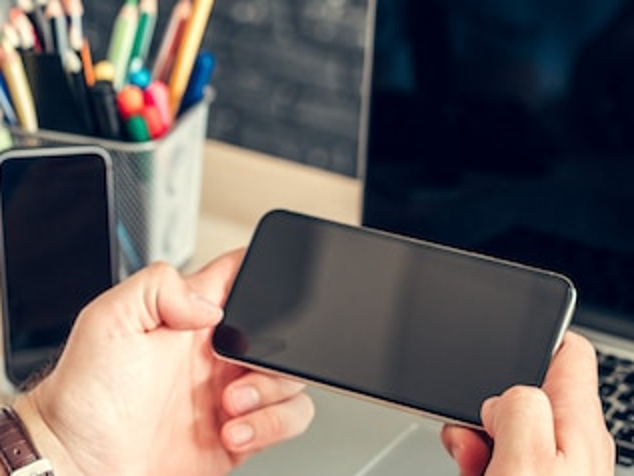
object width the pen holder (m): 0.08
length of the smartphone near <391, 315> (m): 0.16
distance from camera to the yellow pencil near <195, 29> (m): 1.28
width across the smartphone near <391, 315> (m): 0.08
